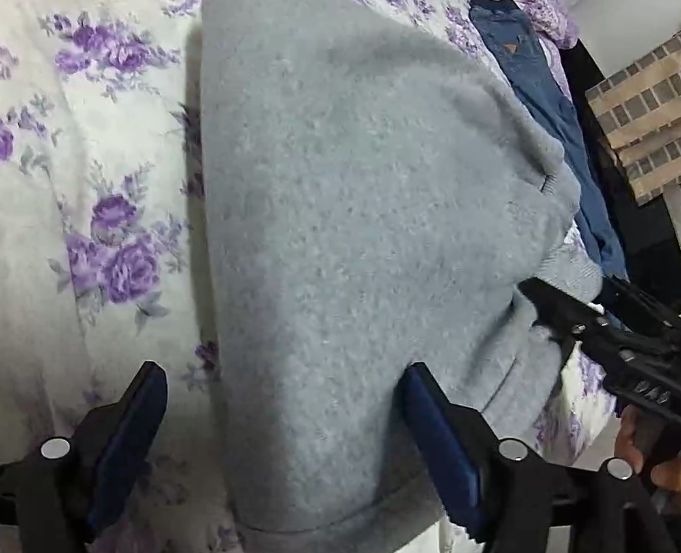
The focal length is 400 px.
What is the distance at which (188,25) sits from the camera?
0.173 metres

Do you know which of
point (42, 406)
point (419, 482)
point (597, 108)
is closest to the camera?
point (42, 406)

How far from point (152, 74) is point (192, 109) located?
1.06 inches

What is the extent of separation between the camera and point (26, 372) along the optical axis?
8.3 centimetres

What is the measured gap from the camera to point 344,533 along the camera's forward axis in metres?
0.103

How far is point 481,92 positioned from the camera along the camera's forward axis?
189 mm

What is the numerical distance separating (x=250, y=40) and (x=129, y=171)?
0.067 metres

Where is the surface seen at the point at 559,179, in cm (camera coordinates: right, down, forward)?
(13.9, -5.9, 21.9)

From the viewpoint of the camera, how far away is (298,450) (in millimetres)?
101

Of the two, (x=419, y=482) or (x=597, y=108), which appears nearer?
(x=419, y=482)

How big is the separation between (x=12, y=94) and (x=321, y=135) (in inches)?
4.52

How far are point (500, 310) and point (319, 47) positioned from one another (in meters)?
0.137

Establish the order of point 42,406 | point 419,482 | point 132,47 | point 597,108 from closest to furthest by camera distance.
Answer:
point 42,406
point 419,482
point 132,47
point 597,108

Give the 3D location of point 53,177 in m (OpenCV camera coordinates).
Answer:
(-0.097, -0.034, 0.108)

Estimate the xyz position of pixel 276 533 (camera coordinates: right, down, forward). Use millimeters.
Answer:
(-16, 75, 98)

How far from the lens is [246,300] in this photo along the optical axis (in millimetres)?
110

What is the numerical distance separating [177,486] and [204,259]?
0.262 feet

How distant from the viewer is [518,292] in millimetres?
193

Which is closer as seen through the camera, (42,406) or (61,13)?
(42,406)

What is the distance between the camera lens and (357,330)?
119 mm

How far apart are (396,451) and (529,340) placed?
10.5cm

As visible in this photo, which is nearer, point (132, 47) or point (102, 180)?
point (102, 180)

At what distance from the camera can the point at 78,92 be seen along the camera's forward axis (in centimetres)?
12.4
